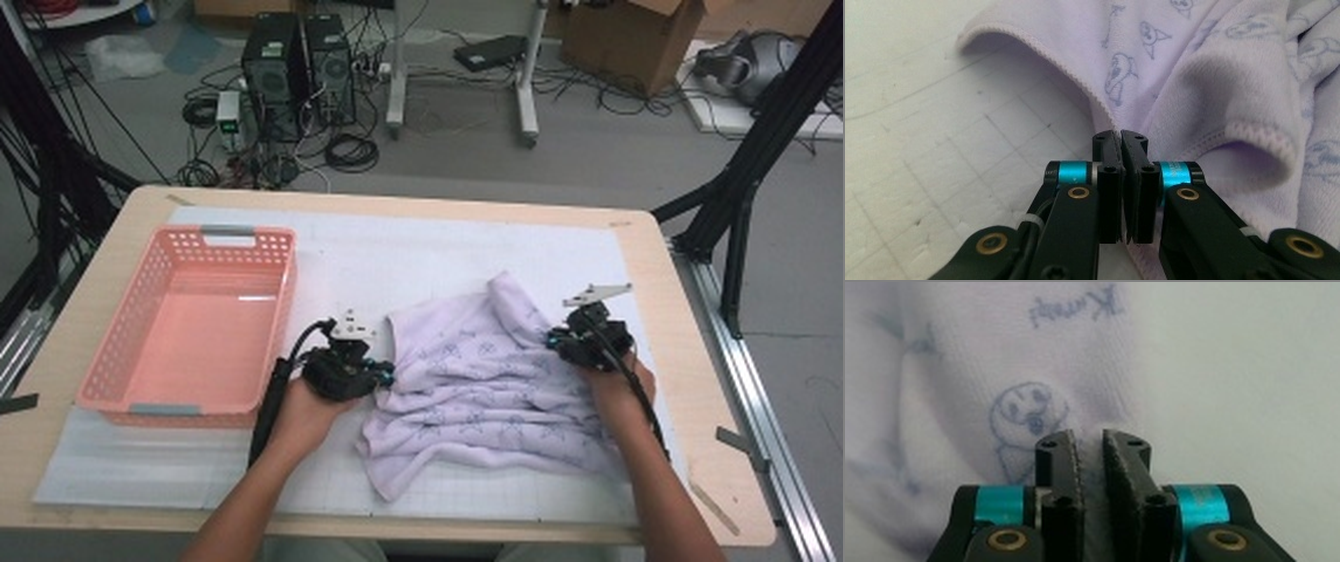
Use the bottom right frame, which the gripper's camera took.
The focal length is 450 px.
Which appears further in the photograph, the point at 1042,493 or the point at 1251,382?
the point at 1251,382

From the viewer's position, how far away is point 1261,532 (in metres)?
0.083

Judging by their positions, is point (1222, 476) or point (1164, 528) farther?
point (1222, 476)

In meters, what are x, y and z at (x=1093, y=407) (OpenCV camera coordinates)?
(0.000, -0.004, 0.123)

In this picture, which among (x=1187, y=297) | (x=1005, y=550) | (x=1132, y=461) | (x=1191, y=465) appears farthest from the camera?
(x=1187, y=297)

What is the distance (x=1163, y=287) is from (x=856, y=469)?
0.110 m

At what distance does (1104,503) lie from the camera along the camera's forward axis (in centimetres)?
10.4

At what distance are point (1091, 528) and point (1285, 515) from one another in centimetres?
6.1

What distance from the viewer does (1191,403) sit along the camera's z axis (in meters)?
0.139

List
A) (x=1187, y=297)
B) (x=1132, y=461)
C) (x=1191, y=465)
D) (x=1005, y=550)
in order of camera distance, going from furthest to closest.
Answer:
(x=1187, y=297) → (x=1191, y=465) → (x=1132, y=461) → (x=1005, y=550)

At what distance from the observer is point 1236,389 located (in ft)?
0.472

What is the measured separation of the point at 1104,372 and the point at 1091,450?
0.077ft

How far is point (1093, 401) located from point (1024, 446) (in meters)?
0.023

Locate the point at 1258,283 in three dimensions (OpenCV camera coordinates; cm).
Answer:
(5.7, -4.8, 16.4)

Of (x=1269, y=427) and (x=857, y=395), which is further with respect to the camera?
(x=1269, y=427)

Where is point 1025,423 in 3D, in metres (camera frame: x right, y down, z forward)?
(-0.017, 0.001, 0.115)

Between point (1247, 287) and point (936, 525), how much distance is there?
0.129m

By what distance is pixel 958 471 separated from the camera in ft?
0.362

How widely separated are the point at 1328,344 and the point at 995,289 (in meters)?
0.110

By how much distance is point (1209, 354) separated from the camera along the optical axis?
0.484 feet

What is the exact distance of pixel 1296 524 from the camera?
12.9 cm

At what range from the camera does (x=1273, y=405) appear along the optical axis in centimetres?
14.4

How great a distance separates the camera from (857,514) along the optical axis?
9.4cm
